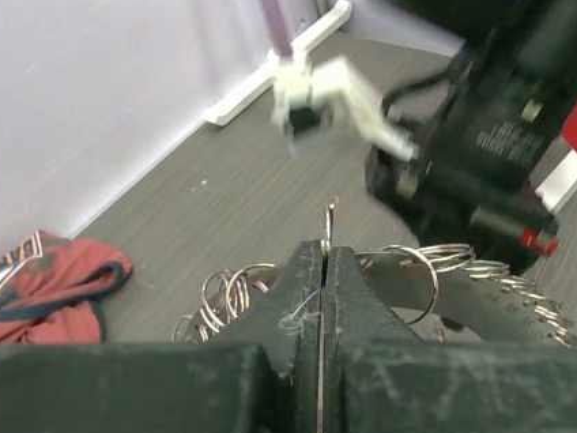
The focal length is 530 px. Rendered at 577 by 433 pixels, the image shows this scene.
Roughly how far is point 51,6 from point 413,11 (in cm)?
61.1

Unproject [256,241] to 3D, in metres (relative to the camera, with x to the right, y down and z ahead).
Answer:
(-0.039, 0.031, 0.680)

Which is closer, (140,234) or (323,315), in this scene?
(323,315)

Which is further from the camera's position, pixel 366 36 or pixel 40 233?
pixel 366 36

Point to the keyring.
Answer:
[505,286]

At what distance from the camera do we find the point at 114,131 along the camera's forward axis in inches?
31.63

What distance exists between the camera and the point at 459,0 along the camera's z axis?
205 mm

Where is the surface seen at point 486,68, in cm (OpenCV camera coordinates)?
(9.2, -6.9, 23.9)

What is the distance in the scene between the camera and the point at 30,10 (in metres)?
0.66

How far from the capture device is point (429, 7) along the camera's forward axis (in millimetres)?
206

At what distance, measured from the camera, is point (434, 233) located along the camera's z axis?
281mm

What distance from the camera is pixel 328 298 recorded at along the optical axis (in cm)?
10.2

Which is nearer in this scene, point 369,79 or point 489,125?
point 489,125

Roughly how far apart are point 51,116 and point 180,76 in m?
0.21

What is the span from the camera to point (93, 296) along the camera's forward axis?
66.9 centimetres

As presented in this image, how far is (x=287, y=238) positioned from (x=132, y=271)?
0.701ft

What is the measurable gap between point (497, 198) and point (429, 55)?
0.65 m

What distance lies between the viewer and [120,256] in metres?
0.71
